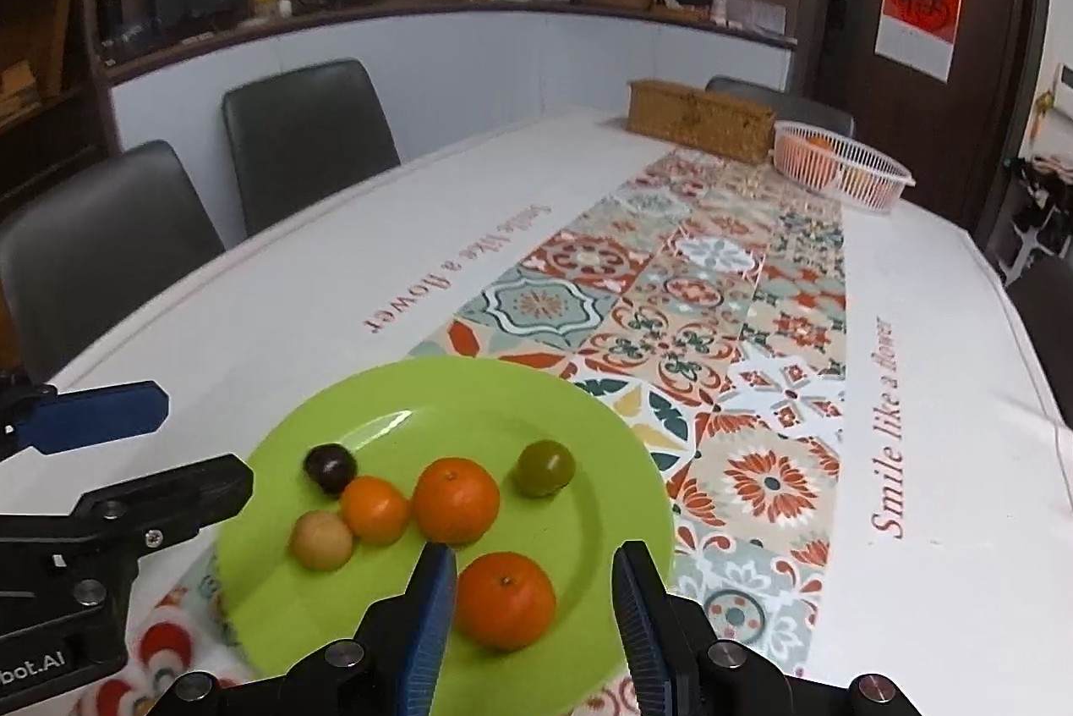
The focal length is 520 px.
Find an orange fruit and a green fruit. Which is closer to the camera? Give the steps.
Orange fruit: at (506, 594), depth ≈ 18.9 cm
Green fruit: at (543, 472), depth ≈ 24.6 cm
Comparison: 18.9 < 24.6
Answer: orange fruit
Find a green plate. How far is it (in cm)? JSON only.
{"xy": [407, 415], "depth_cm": 29.1}
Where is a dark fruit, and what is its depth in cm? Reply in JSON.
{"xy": [326, 465], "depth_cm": 24.3}
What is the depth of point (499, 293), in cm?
40.7
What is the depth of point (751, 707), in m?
0.064
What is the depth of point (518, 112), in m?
1.602
